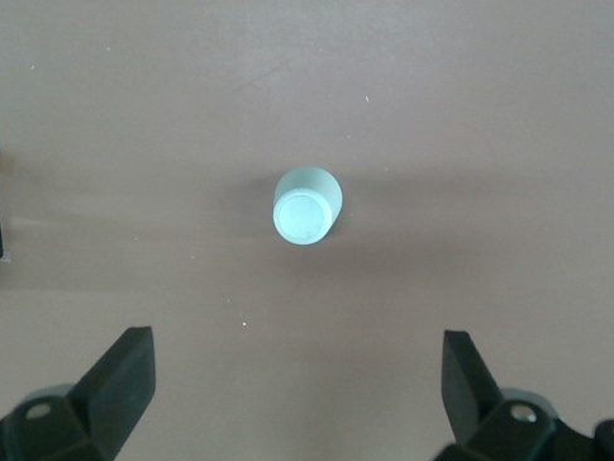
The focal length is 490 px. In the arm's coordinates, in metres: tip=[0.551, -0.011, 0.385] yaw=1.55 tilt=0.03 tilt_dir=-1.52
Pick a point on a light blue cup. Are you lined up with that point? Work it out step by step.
Light blue cup: at (309, 196)
Spot straight below the gripper: (331, 179)
Gap right in the picture ~ -0.020 m
Gap up in the picture ~ -0.005 m
Picture right, in the arm's axes = (cos(yaw), sin(yaw)) = (cos(1.55), sin(1.55)) = (0.021, 1.000)
Picture up, in the arm's axes = (-sin(yaw), cos(yaw)) = (-1.000, 0.021)
Move = gap right * picture right + gap up * picture up = -0.020 * (0.021, 1.000) + (-0.005) * (-1.000, 0.021) = (0.005, -0.020) m
Target = tip + move = (0.551, -0.011) + (0.005, -0.020) = (0.556, -0.031) m
Distance to move = sqrt(0.005**2 + (-0.020)**2) = 0.021 m
Lined up (within 0.02 m)? 0.021 >= 0.02, so no
